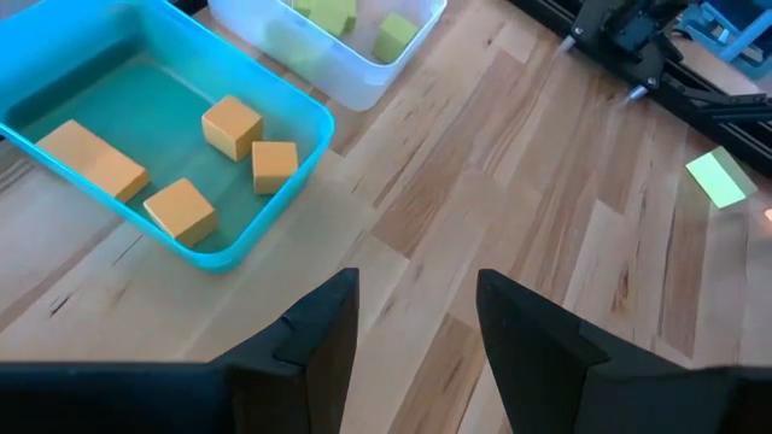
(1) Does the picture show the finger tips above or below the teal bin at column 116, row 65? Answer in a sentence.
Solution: The finger tips appear below the teal bin at column 116, row 65 in the picture.
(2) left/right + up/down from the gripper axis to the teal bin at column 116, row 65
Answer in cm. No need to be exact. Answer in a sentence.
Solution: To center the teal bin at column 116, row 65 on the tool axis, the gripper moves 22 centimeters left and 7 centimeters up.
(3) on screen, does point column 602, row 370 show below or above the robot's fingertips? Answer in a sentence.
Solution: In the photo, point column 602, row 370 is below the robot's fingertips.
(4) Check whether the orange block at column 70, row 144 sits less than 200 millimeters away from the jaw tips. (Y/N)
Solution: N.
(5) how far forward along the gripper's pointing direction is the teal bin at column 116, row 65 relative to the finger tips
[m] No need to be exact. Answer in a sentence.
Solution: In the gripper's forward direction, the gap from the tips to the teal bin at column 116, row 65 measures 0.22 meters.
